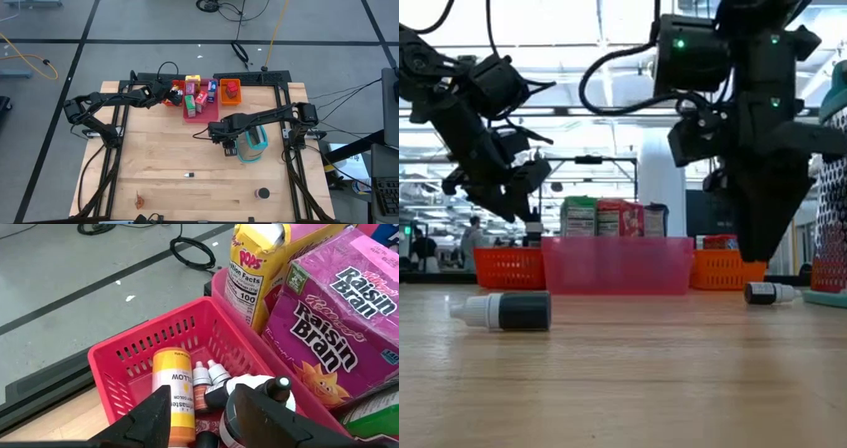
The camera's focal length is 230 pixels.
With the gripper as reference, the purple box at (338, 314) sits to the right.
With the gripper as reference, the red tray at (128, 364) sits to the left.
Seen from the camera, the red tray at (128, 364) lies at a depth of 20.3cm.
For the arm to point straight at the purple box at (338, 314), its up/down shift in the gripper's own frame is 3.5cm up.
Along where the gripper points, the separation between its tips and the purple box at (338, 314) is 1.1cm.
